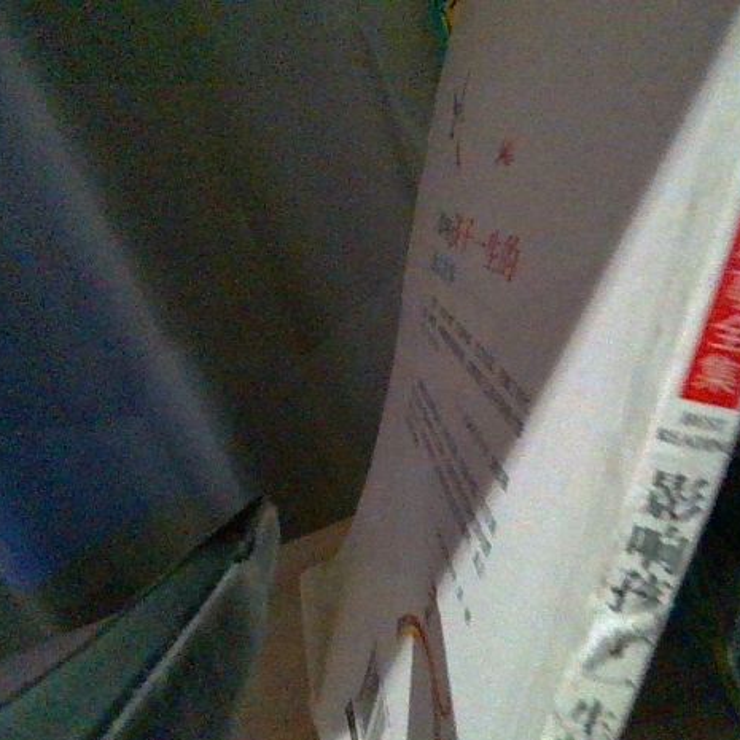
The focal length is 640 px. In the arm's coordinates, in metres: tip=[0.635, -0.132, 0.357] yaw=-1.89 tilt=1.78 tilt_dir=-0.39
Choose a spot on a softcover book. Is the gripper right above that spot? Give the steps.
Softcover book: pixel (588, 414)
Going straight down, the gripper lands at: (482, 524)
Offset right in the image ≈ 0.017 m
Offset up in the image ≈ -0.023 m, after correcting for the viewing angle (in raw pixels, the point is above the landing spot)
Image right, in the arm's axes = (cos(yaw), sin(yaw)) = (cos(-1.89), sin(-1.89)) = (-0.314, -0.949)
Image up, in the arm's axes = (-sin(yaw), cos(yaw)) = (0.949, -0.314)
Move = offset right · image right + offset up · image up = 0.017 · (-0.314, -0.949) + (-0.023) · (0.949, -0.314) = (-0.027, -0.009) m
Target = tip + move = (0.635, -0.132) + (-0.027, -0.009) = (0.608, -0.141) m
Length of the move = √((-0.027)² + (-0.009)²) = 0.028 m
Lined up (within 0.02 m)? 0.028 ≥ 0.02, so no
